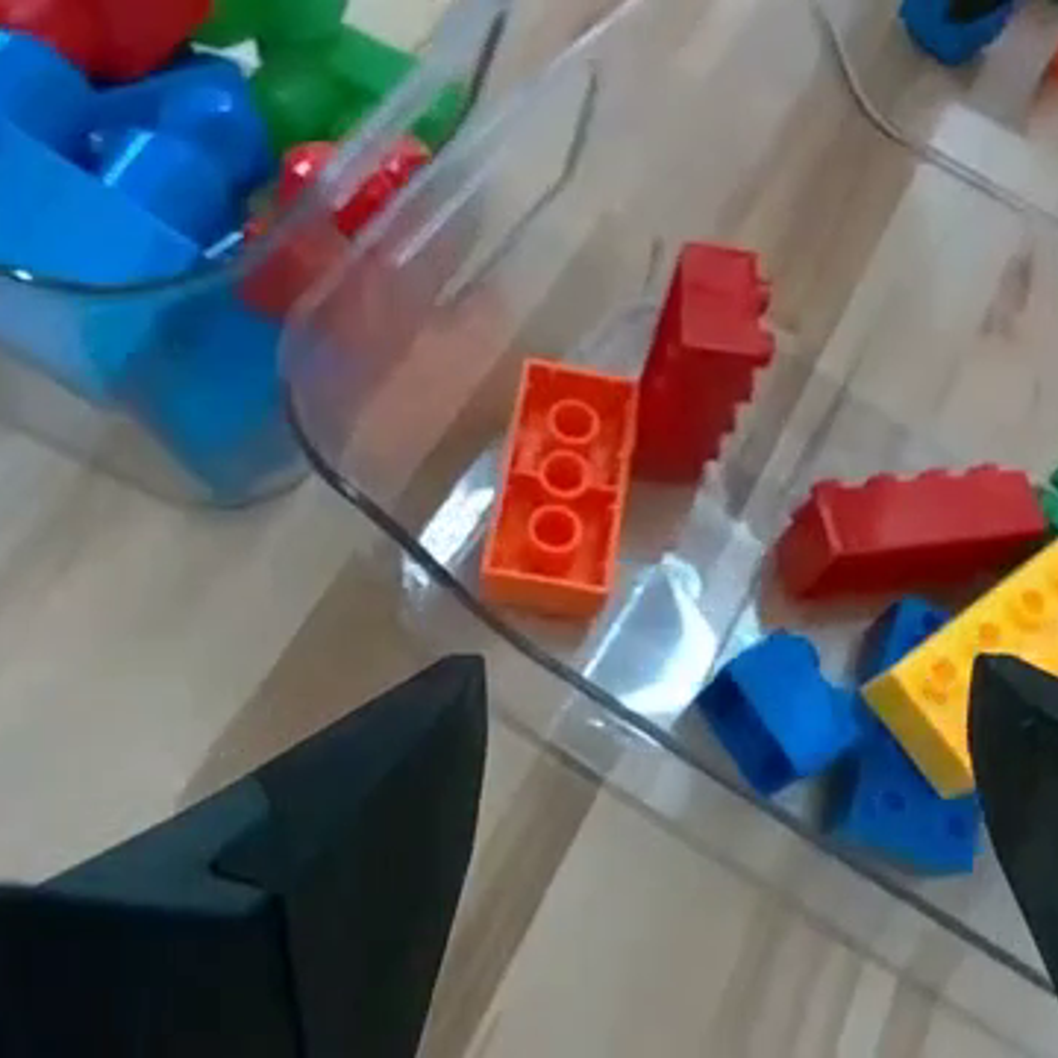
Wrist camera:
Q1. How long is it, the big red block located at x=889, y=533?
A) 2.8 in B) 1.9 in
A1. A

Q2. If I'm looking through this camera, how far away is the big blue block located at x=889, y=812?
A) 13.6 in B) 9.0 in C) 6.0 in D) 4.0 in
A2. B

